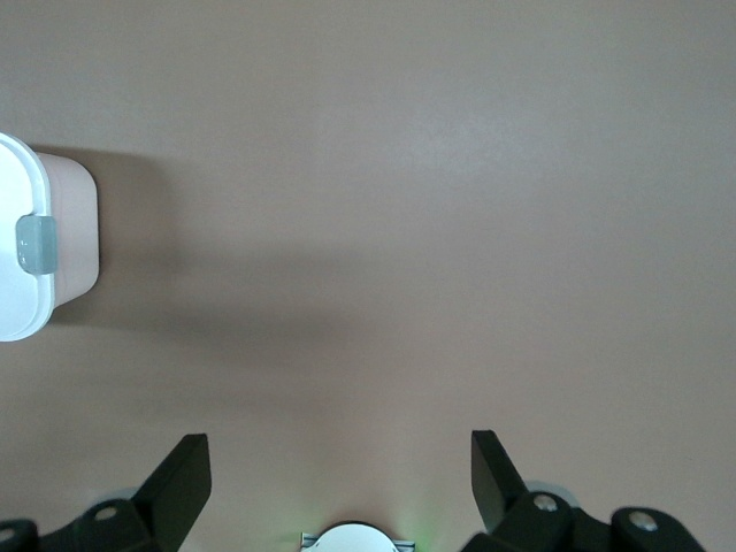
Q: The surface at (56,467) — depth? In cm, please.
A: It's roughly 72.3cm from the lens.
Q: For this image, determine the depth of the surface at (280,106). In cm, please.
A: Its depth is about 59.9cm.
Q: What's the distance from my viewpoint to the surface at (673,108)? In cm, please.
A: Somewhere near 58.3cm.
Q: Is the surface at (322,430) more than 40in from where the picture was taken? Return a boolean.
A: False
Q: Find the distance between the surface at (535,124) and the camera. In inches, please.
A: It's roughly 23.3in from the lens.
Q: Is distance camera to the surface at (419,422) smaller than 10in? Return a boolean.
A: False
